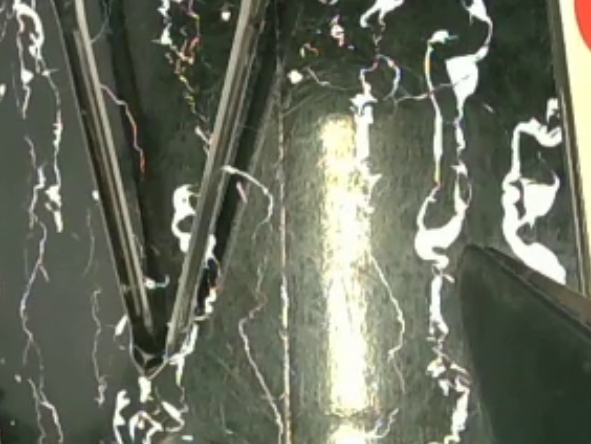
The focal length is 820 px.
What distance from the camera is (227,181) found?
0.420 metres

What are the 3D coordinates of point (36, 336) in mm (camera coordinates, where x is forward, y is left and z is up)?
(488, 156, -68)

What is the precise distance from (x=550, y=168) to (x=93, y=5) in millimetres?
251

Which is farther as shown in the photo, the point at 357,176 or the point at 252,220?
the point at 252,220

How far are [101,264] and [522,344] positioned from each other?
0.367 m

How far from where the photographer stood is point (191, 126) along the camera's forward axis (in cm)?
42.3

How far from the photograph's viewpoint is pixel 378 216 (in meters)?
0.391

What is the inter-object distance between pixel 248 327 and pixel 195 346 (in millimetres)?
35

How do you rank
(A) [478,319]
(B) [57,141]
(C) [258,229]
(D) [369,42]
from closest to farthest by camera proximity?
(A) [478,319]
(D) [369,42]
(C) [258,229]
(B) [57,141]

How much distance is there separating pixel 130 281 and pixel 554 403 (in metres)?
0.364

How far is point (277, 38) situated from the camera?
396 millimetres

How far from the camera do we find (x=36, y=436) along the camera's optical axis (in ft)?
1.640

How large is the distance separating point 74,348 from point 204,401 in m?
0.088

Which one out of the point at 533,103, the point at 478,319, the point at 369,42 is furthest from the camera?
the point at 369,42

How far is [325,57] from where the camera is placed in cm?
38.9

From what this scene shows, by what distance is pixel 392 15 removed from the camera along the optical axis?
37.2 centimetres

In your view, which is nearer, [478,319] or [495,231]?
[478,319]

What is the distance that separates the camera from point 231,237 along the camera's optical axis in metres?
0.424

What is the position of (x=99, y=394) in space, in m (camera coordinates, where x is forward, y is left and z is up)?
(0.475, 0.114, -0.100)

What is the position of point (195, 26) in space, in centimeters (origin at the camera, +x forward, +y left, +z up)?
(41.3, 5.1, 10.1)

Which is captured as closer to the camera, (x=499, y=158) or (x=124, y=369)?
(x=499, y=158)

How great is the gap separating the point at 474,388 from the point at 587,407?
0.964 ft

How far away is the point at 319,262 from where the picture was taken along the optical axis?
0.406 m
